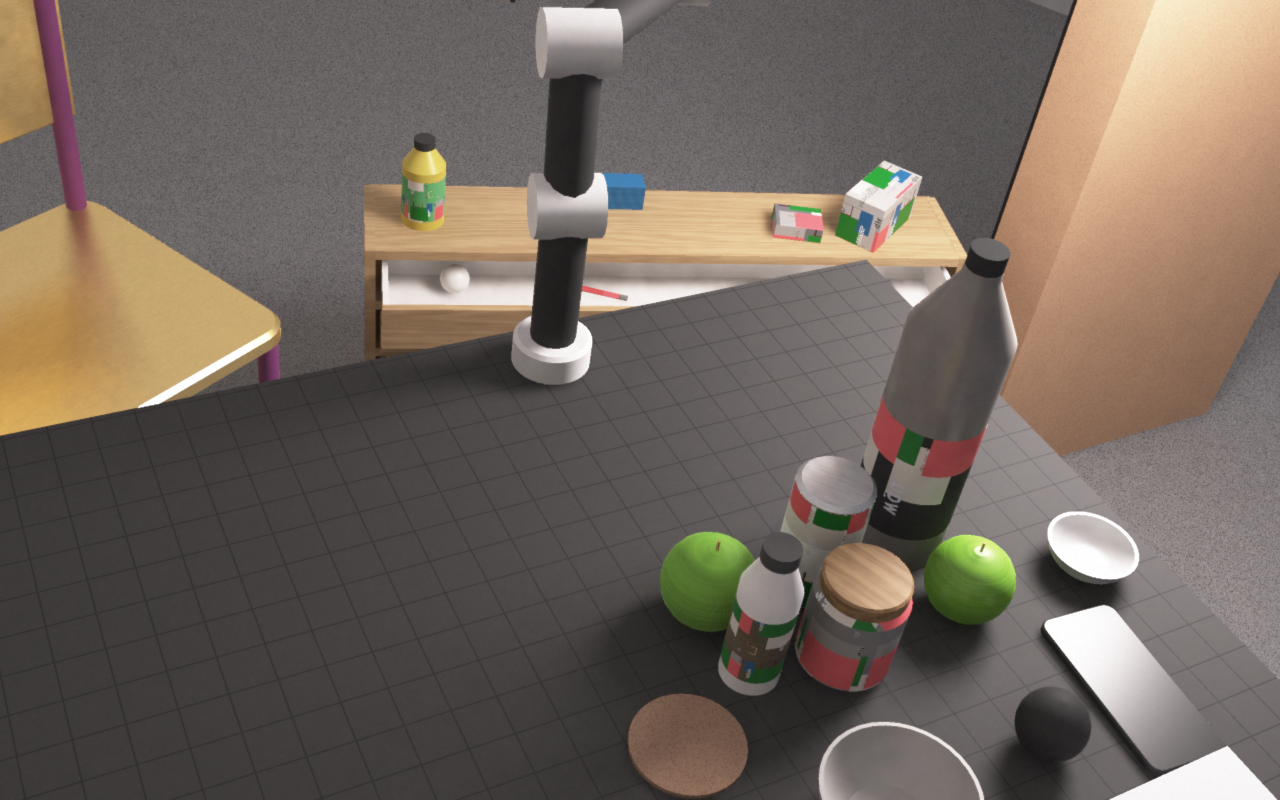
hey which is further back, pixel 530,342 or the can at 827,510 Pixel 530,342
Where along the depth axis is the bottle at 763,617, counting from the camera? 1028 millimeters
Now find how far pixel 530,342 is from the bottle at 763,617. 420 millimeters
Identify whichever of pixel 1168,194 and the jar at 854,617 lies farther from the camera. Pixel 1168,194
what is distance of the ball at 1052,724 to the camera 1040 millimeters
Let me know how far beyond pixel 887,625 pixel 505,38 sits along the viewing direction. 2428 millimeters
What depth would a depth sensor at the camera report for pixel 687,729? 1050 millimeters
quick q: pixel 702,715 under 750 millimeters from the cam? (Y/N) N
